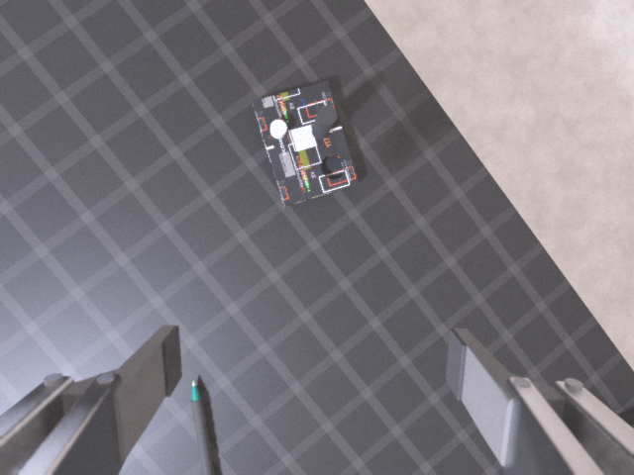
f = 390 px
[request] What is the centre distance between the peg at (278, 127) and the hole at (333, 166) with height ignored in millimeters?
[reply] 49mm.
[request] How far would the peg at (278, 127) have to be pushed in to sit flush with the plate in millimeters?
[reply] 9mm.
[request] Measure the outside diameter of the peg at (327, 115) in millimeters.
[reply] 13mm.
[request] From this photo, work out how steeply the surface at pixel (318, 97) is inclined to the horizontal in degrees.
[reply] 0 deg.
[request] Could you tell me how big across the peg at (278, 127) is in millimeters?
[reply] 12mm.
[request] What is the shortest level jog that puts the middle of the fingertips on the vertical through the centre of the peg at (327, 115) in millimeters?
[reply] 128mm.
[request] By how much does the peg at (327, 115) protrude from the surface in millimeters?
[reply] 41mm.
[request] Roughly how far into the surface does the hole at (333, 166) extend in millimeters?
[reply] 6mm.
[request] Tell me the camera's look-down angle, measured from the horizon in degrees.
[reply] 84 deg.
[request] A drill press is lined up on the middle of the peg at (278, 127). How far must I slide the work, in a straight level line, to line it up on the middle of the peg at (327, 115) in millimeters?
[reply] 31mm.
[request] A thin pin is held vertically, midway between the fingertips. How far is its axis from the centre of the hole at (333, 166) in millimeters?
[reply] 104mm.
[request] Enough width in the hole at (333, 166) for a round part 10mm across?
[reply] Yes.
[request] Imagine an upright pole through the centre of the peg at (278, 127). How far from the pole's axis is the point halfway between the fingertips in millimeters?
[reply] 127mm.
